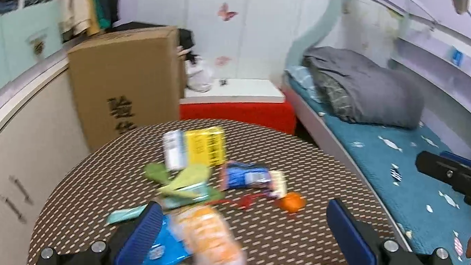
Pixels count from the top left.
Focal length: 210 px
width of the orange cap in scene ... 30 mm
d(the blurred orange-and-white packet at [213, 240], the blue packet at [245, 177]) ... 130 mm
depth at the blurred orange-and-white packet at [213, 240] ... 183 mm
